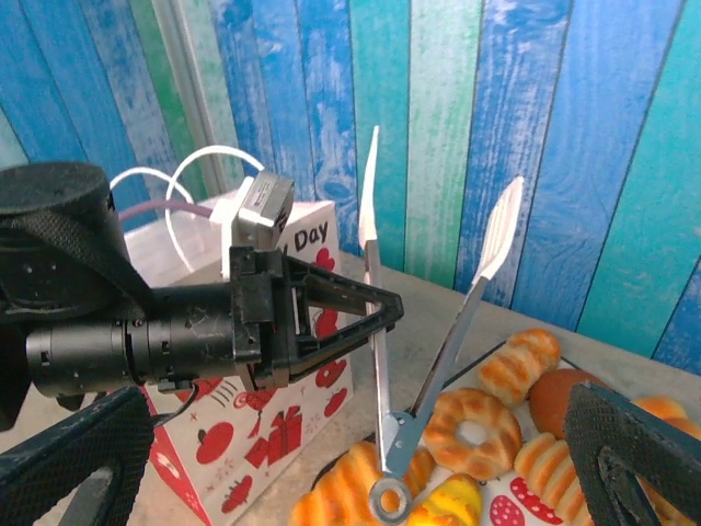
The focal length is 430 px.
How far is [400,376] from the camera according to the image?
0.557m

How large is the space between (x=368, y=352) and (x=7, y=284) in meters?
0.462

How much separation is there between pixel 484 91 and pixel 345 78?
0.215m

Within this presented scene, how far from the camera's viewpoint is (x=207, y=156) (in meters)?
0.893

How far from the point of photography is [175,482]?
1.359 feet

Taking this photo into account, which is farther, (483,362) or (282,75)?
(282,75)

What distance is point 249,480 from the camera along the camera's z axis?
41.4 cm

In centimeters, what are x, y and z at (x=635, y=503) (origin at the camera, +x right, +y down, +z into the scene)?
(5.3, 4.5, 7.9)

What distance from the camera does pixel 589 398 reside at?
8.6 centimetres

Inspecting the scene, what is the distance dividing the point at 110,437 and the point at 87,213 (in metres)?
0.138

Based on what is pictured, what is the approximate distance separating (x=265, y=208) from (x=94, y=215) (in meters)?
0.096

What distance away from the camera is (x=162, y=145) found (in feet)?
2.718

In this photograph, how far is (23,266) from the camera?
182mm

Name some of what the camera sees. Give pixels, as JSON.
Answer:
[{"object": "ring doughnut", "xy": [471, 431]}]

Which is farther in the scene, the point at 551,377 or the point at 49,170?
the point at 551,377

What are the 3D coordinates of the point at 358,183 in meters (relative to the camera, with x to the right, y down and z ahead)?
(0.014, -0.130, 0.727)

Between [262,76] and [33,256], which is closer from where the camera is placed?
[33,256]

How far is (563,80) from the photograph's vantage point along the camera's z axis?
0.475 metres
